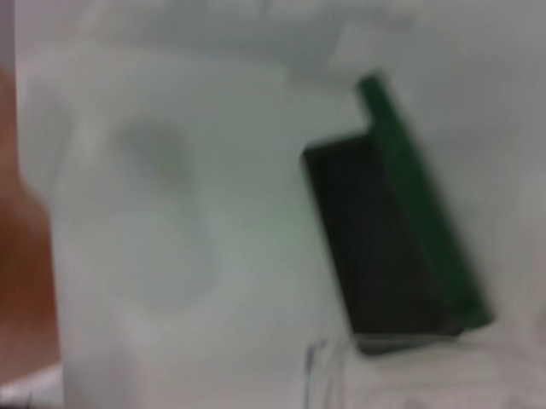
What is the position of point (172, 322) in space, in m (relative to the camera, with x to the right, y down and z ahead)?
(-0.073, 0.080, 0.356)

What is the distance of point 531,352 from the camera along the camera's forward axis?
0.316m

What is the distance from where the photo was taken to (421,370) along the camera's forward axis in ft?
1.050

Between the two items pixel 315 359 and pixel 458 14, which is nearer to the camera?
pixel 315 359

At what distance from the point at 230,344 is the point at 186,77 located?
9.42 inches

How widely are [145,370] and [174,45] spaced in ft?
0.955

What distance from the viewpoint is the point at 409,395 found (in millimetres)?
314

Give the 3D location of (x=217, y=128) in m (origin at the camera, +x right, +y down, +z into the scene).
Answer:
(-0.050, -0.064, 0.422)

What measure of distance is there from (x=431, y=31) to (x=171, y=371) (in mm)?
331

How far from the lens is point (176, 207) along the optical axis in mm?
395

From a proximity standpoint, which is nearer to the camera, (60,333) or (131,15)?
(60,333)

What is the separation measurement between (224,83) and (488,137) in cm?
21.6

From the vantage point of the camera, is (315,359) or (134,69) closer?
(315,359)

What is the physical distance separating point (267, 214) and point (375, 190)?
3.15 inches

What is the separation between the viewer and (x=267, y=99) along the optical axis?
0.426 m

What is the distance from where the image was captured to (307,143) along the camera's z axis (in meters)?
0.399

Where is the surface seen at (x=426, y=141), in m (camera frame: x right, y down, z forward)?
(0.110, -0.048, 0.388)

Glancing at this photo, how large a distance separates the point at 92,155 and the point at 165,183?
77 millimetres

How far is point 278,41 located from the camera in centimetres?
45.5

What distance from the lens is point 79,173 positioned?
0.430m

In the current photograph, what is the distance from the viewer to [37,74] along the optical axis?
49.4cm
